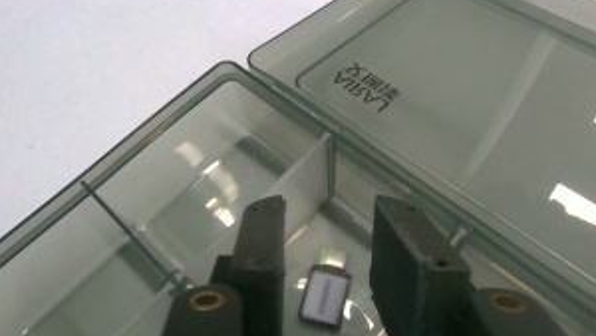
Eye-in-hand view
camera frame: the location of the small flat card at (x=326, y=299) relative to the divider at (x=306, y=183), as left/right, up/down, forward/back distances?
right 0.007 m, down 0.039 m and forward 0.002 m
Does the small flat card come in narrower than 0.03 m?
yes
